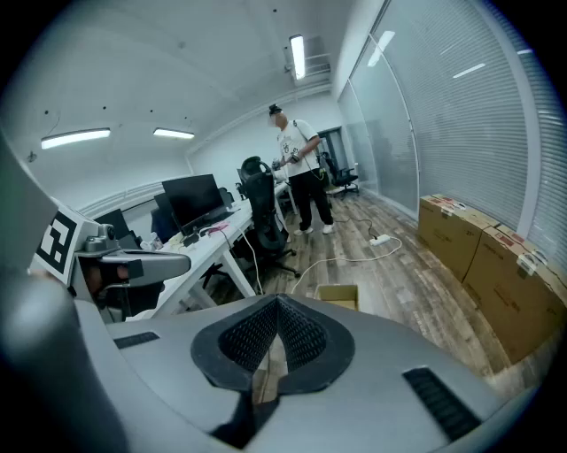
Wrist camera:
Pixel (198, 184) appears at a camera distance of 1.1m.
Pixel (319, 236) appears at a camera distance of 1.8m.
Pixel (381, 211) appears at a camera distance of 1.8m.
